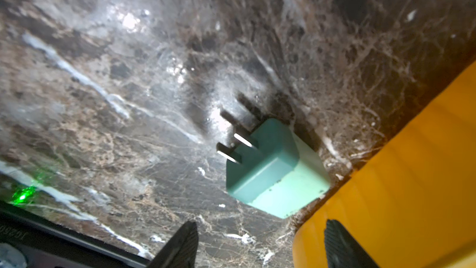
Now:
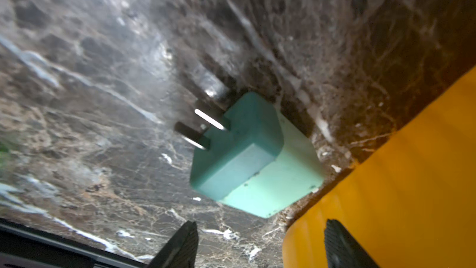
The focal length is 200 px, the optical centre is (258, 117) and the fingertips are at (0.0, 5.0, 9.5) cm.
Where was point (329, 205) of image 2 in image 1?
[333, 208]
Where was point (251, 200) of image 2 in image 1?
[273, 203]
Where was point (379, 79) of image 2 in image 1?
[370, 105]
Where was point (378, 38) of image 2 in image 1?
[367, 77]
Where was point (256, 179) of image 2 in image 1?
[279, 185]
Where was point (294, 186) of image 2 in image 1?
[307, 191]
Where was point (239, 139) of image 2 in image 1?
[267, 154]
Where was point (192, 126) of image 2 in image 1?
[226, 145]
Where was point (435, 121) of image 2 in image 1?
[416, 134]
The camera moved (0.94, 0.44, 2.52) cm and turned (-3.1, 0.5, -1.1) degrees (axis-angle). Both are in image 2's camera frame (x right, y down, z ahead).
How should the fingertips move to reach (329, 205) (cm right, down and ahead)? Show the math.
Match in image 1: (333, 208)
Lens distortion: small
With the camera's turn undone = (333, 208) rotated by (3.1, -0.5, 1.1) degrees = (328, 196)
Disparity in y = 196 - 205 = -9 px, too small to triangulate
Depth ~ 13.2 cm
Right of the camera ~ 4.7 cm
Down from the camera ~ 5.4 cm
Offset = (right, down, depth) - fingertips = (4.7, 5.4, 13.2) - (0.0, 5.0, 9.5) = (4.7, 0.4, 3.7) cm
Between the fingers? no
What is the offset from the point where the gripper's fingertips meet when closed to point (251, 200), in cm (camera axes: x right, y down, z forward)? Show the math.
Match in image 1: (273, 203)
Lens distortion: small
With the camera's turn undone = (273, 203) rotated by (3.1, -0.5, 1.1) degrees = (269, 191)
Disparity in x = 269 - 251 = 18 px
Pixels from centre = 269 - 258 = 11 px
Depth = (focal length * move right - pixels from centre * move ahead) / disparity = (200 * 0.94 - 11 * 2.52) / 18 = (188 - 27.72) / 18 = 160.28 / 18 = 8.9 cm
Right of the camera ~ -0.3 cm
Down from the camera ~ 3.5 cm
Offset = (right, down, depth) - fingertips = (-0.3, 3.5, 8.9) - (0.0, 5.0, 9.5) = (-0.3, -1.5, -0.6) cm
Between the fingers? maybe
